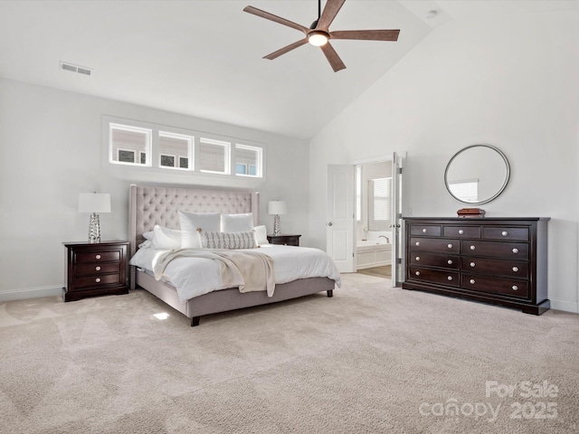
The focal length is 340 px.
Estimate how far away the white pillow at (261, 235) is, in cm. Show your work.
Opposite edges: (258, 225), (263, 245)
Real size ~ 33.5 cm
Size in pixels = sqrt((263 - 258)**2 + (245 - 225)**2) = 21 px
Depth = focal length * real size / size in pixels = 340 * 33.5 / 21 = 542.4 cm
